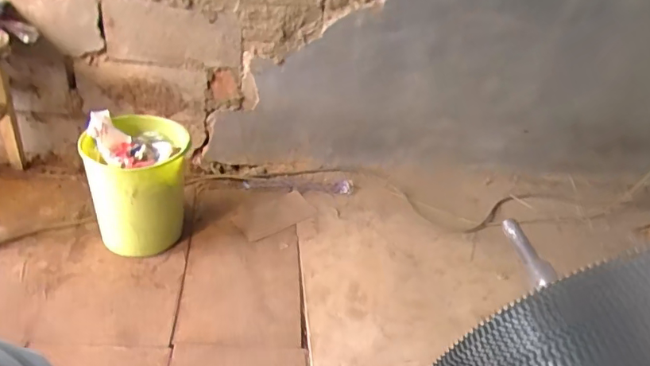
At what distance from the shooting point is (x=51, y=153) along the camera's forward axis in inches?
52.05

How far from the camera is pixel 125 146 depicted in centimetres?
107.5

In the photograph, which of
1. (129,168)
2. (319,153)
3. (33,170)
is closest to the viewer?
(129,168)

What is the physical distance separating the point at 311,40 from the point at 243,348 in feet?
2.57

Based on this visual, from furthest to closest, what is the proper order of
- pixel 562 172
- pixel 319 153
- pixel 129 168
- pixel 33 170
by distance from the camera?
pixel 562 172 → pixel 319 153 → pixel 33 170 → pixel 129 168

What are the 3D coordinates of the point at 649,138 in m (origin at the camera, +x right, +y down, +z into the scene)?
(1.086, -0.150, 1.639)

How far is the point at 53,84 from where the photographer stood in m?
1.23

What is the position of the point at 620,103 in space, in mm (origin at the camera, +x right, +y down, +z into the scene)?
(964, -257, 1596)

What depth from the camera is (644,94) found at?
1572 mm

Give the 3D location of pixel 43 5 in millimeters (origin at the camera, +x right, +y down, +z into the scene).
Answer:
(-639, -401, 1111)

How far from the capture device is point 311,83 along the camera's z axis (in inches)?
52.72

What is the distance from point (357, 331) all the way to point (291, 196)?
1.466 feet

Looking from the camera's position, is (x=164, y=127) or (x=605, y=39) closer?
(x=164, y=127)

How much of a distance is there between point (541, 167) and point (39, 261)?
154.8 centimetres

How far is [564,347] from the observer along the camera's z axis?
1.501 ft

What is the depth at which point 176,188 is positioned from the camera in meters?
1.15

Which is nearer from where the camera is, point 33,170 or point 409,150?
point 33,170

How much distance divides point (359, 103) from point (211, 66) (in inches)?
16.35

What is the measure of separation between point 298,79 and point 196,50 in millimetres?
272

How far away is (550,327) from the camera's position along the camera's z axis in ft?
1.55

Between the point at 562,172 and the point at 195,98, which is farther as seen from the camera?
the point at 562,172

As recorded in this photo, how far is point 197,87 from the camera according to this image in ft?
4.23

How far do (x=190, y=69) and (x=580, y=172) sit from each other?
4.474ft
